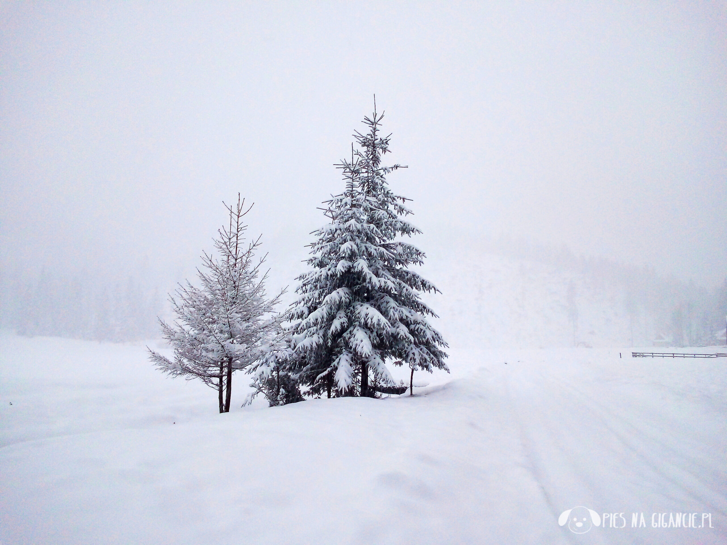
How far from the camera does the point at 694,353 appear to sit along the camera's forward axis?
33594mm

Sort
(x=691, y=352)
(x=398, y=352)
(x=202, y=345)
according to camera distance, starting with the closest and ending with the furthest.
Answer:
(x=202, y=345) → (x=398, y=352) → (x=691, y=352)

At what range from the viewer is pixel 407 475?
456cm

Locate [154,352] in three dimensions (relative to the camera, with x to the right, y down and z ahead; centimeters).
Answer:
(-659, 253, 992)

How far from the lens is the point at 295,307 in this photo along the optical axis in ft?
39.2

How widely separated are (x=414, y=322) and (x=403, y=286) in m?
1.40

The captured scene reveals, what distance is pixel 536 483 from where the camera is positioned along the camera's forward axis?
5.48 m

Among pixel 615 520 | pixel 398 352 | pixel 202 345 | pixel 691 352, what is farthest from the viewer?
pixel 691 352

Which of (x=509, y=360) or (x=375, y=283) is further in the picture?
(x=509, y=360)

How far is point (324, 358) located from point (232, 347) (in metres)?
3.29

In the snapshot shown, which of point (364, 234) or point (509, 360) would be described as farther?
point (509, 360)

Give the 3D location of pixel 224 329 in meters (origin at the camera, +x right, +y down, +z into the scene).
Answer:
(-4.46, 1.85, 10.10)

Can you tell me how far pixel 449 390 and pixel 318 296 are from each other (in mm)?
7402

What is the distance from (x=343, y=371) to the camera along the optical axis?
982 cm

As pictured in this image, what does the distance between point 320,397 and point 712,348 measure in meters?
63.1

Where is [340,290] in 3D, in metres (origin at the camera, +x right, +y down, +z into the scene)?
(-0.81, 0.63, 10.95)

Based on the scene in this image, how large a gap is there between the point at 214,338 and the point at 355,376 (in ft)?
16.7

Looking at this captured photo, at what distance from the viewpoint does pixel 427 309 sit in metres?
13.0

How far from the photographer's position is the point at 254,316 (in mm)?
10984

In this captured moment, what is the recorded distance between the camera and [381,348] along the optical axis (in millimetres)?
11961

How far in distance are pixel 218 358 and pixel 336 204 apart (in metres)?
7.04

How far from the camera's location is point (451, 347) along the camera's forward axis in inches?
2505
